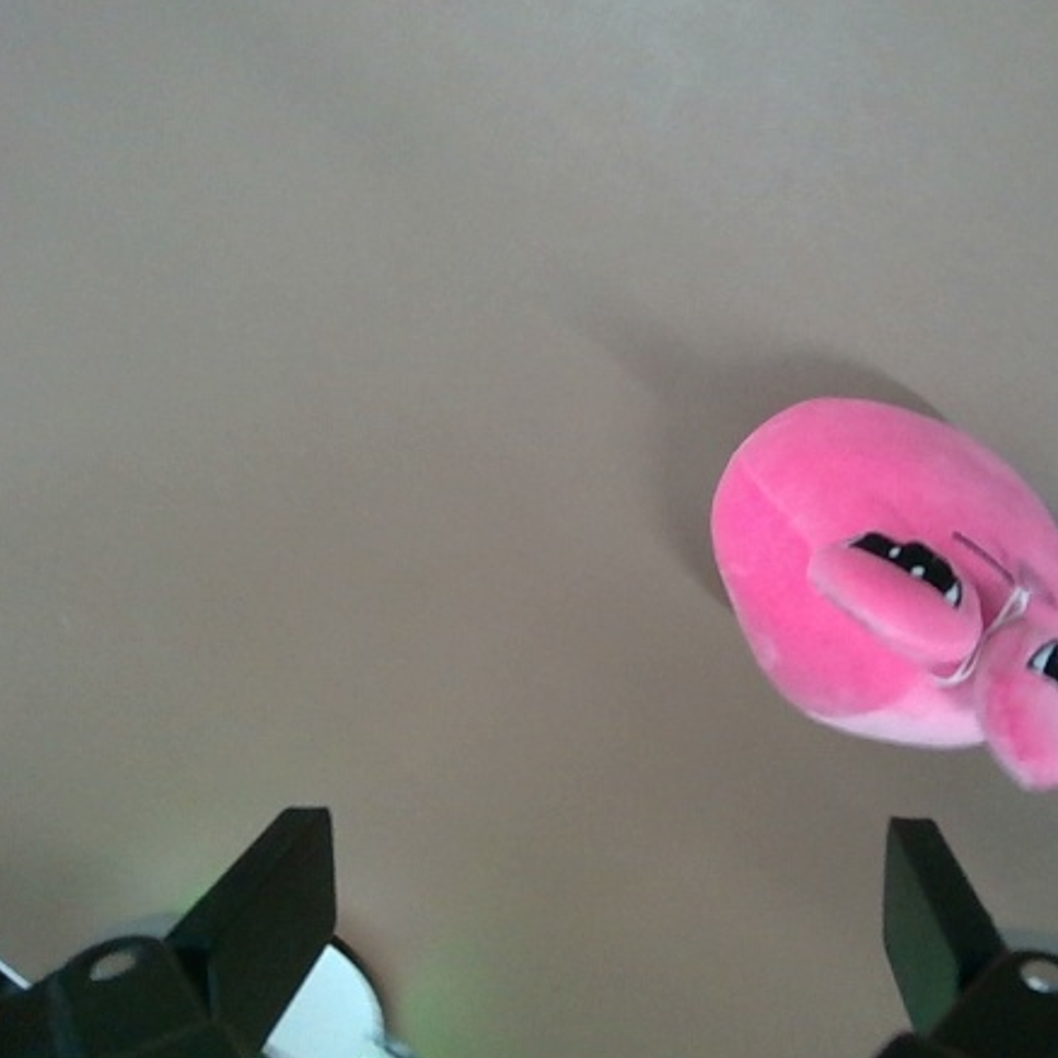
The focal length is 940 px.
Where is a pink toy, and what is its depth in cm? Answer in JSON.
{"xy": [899, 576], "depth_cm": 32.8}
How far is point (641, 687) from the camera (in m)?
0.558
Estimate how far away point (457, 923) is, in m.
0.634
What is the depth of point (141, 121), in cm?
52.0
